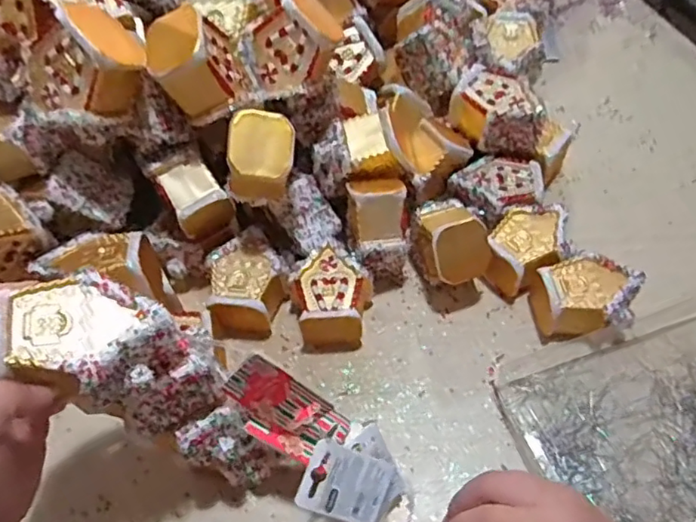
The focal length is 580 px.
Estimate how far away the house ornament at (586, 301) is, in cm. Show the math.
Edge pixels: (529, 283), (643, 283)
True size ≈ 9.5 cm
Size in pixels = 643 - 529 = 114 px
Depth = focal length * true size / size in pixels = 580 * 9.5 / 114 = 48.3 cm
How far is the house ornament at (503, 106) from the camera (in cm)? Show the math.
Edge pixels: (450, 99), (542, 129)
True size ≈ 8.8 cm
Size in pixels = sqrt((542 - 450)^2 + (129 - 99)^2) = 97 px
Depth = focal length * true size / size in pixels = 580 * 8.8 / 97 = 52.6 cm
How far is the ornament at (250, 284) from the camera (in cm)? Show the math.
Edge pixels: (250, 228), (250, 339)
True size ≈ 9.4 cm
Size in pixels = 339 - 228 = 111 px
Depth = focal length * true size / size in pixels = 580 * 9.4 / 111 = 49.1 cm
